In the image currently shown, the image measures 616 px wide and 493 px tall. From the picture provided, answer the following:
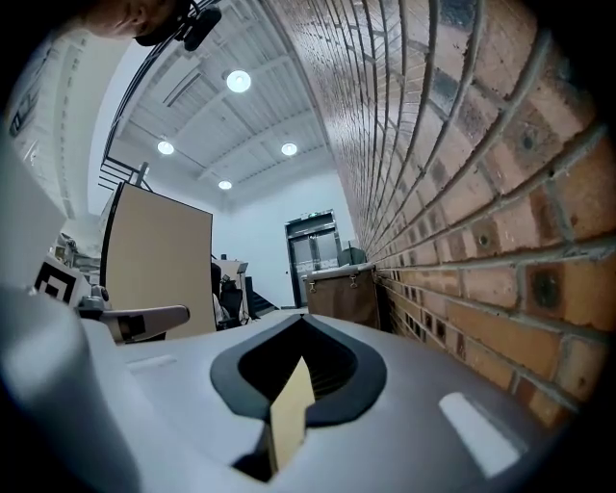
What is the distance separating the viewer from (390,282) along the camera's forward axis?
732 mm

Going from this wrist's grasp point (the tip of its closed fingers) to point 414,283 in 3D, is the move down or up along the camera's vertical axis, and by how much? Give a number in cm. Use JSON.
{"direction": "down", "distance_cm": 7.4}

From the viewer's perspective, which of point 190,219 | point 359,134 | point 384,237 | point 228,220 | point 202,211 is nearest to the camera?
point 359,134

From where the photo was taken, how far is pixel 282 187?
5.777m

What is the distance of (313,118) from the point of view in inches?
157.81

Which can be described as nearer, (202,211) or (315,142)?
(202,211)

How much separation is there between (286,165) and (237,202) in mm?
2898

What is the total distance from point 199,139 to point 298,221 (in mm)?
4701

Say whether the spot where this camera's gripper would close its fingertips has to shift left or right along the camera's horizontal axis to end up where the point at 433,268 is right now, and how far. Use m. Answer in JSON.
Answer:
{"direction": "right", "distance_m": 0.291}

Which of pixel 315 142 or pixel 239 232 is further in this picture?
pixel 239 232

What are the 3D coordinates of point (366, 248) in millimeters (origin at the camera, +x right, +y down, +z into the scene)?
(809, 79, 1836)

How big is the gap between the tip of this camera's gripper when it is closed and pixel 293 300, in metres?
5.289

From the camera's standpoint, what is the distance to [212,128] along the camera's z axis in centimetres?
347.2

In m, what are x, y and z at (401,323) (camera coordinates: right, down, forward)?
(0.456, 0.379, 0.558)

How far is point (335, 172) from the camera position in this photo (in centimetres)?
512.2

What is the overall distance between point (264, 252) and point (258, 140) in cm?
416.3

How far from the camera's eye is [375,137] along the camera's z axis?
389mm

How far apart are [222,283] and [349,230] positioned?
12.898 ft

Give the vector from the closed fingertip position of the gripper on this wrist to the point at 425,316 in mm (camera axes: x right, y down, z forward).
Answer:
(341, 150, 200)

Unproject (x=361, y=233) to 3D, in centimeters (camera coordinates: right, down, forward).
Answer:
(84.5, -14.3, 209.3)

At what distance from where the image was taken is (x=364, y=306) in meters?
0.667

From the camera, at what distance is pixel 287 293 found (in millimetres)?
5090

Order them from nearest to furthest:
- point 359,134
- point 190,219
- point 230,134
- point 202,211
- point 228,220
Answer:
point 359,134 → point 190,219 → point 202,211 → point 230,134 → point 228,220

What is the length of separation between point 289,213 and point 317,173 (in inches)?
75.37

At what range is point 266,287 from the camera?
17.599 ft

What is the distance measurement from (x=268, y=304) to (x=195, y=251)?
4474 mm

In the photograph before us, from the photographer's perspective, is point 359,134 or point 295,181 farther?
point 295,181
